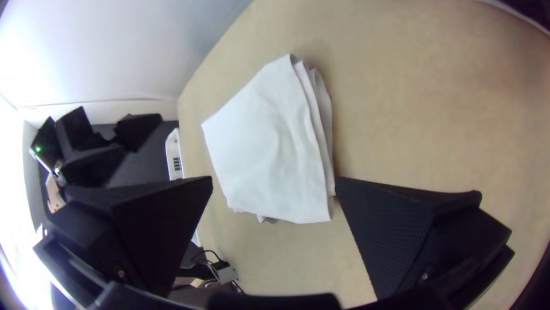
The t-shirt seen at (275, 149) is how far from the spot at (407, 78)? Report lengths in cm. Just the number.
18
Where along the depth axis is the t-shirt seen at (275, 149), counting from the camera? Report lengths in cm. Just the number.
26
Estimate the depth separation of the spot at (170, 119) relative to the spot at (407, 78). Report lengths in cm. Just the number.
143
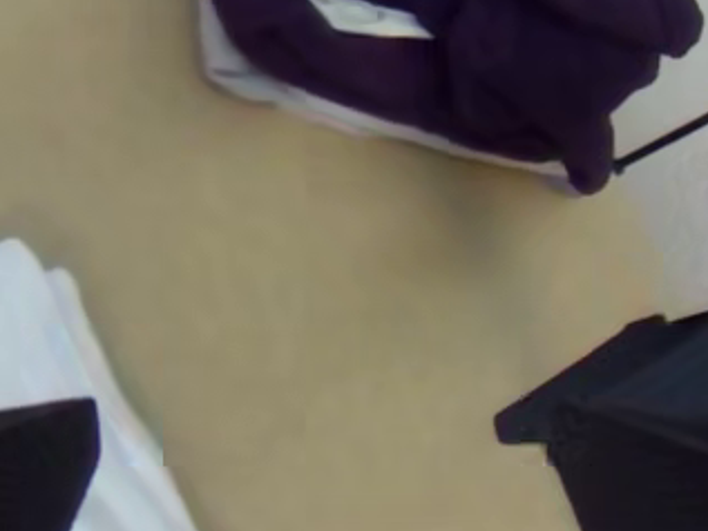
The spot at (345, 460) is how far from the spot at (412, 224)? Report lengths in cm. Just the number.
15
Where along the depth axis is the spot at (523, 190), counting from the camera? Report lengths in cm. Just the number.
54
